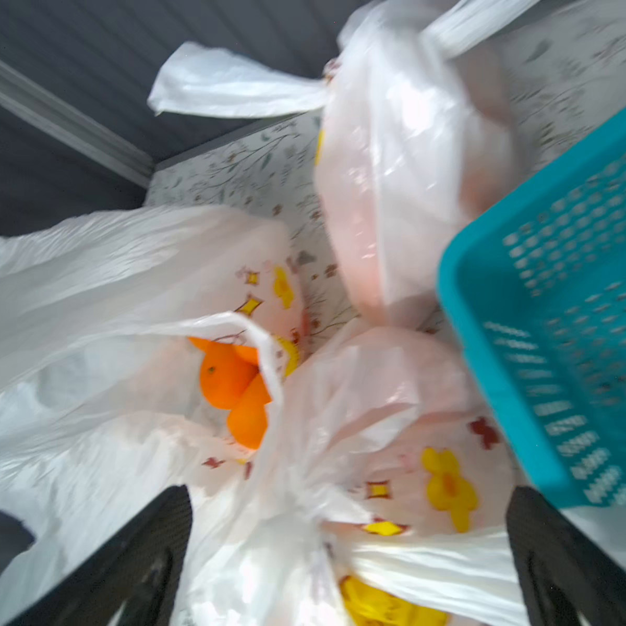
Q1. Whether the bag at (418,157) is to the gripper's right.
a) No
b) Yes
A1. b)

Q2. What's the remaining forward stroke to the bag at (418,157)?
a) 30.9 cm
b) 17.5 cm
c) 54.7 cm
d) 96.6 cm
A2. b)

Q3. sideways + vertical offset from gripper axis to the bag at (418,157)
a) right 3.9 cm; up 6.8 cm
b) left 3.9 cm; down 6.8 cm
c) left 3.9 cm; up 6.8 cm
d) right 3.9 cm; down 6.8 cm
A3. a)

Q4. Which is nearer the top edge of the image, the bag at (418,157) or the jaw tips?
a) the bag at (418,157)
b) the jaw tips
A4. a)

